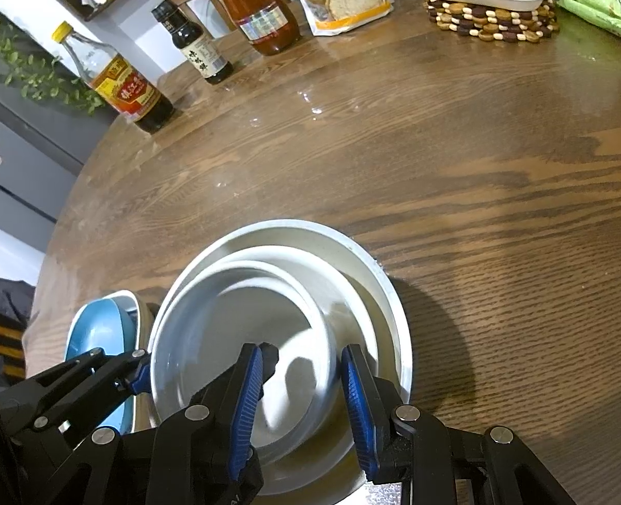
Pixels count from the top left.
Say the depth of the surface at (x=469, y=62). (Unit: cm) 22.8 cm.
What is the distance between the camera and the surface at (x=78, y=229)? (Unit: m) 0.429 m.
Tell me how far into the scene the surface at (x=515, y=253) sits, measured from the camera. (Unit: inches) 6.0 in.
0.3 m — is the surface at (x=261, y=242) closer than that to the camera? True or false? True.
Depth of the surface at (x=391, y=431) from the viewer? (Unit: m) 0.073 m.
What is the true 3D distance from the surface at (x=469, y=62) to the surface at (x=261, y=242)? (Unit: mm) 250 mm.
